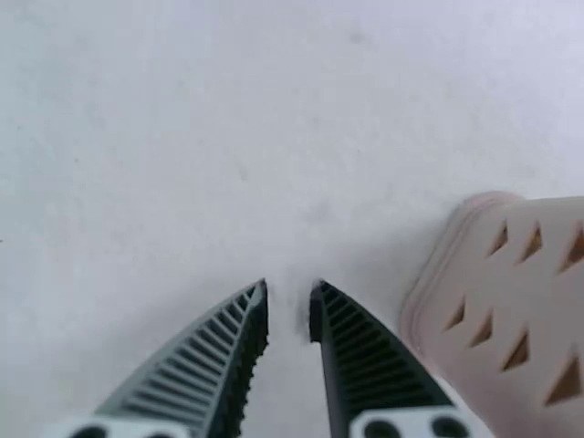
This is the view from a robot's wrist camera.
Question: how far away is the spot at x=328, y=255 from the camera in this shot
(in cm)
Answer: Roughly 15.4 cm.

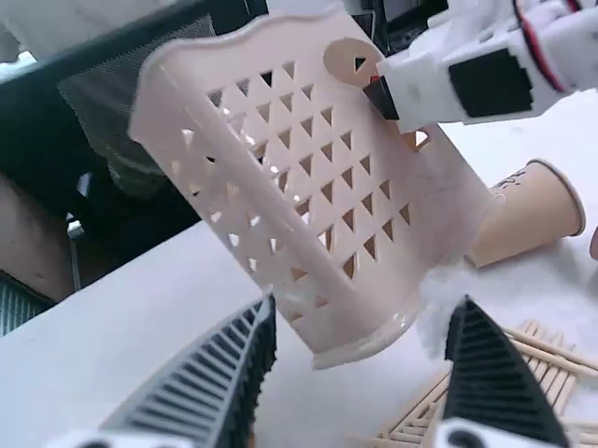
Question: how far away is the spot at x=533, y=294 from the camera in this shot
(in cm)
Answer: Roughly 32.4 cm.

